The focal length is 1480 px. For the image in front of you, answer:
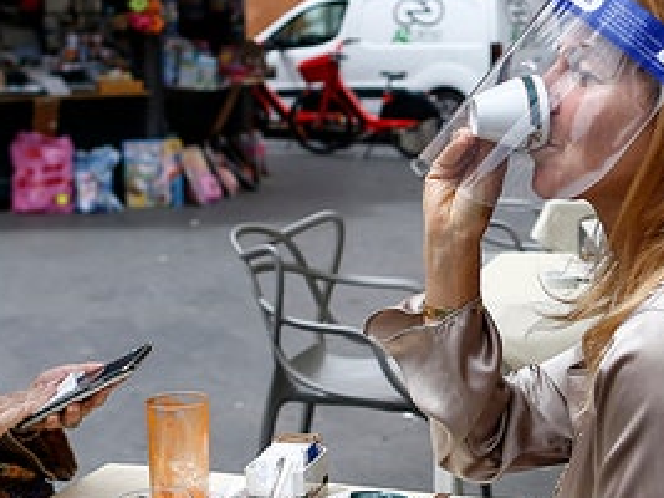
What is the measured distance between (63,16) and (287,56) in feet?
16.7

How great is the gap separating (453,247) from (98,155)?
29.0 ft

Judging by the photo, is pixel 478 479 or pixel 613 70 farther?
pixel 478 479

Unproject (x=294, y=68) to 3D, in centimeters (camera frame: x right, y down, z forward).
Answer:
(-39, -188, 1544)

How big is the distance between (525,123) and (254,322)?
16.7 feet

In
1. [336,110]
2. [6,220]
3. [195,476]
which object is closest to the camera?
[195,476]

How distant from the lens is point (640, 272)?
1.60 meters

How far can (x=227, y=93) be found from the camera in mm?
11414

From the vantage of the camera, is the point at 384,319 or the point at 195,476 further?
the point at 195,476

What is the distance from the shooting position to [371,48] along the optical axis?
1536 cm

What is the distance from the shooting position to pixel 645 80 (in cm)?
156

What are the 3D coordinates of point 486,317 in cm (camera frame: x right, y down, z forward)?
(20, 9, 188)

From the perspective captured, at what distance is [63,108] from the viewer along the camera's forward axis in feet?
35.0

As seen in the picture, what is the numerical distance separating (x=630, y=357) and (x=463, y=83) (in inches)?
533

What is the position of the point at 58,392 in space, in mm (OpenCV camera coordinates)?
(-405, 212, 2210)

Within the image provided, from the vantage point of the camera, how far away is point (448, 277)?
1.83m

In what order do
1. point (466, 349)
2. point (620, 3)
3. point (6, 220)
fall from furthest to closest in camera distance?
point (6, 220) → point (466, 349) → point (620, 3)

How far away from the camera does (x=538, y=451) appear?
6.56 feet

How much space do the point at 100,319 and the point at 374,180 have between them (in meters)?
5.84

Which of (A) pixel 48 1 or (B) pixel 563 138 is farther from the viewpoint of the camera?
(A) pixel 48 1

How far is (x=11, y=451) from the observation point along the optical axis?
7.86 feet

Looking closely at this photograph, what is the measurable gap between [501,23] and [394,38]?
3.69ft

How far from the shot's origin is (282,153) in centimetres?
1499
